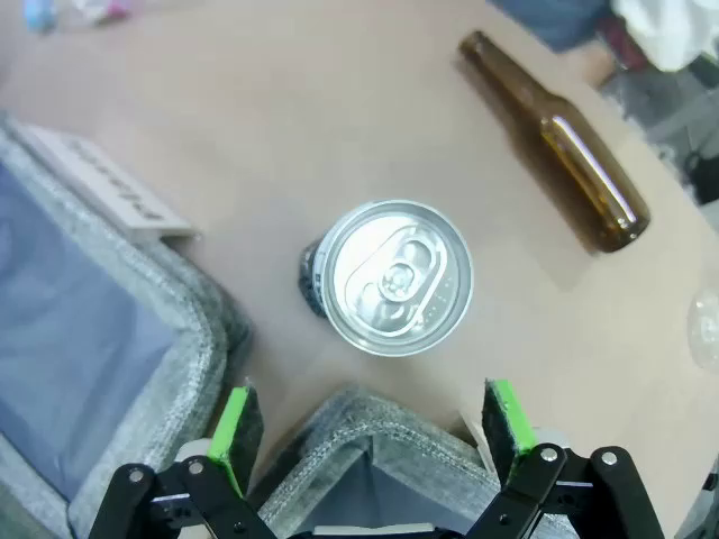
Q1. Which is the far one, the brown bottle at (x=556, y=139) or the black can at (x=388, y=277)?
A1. The brown bottle.

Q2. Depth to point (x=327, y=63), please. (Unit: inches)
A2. 10.9 in.

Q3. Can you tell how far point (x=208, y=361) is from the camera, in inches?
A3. 5.8 in.

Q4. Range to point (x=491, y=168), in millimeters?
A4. 284 mm.

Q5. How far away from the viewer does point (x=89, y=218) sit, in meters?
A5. 0.144 m.

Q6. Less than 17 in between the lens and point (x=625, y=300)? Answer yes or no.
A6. Yes.

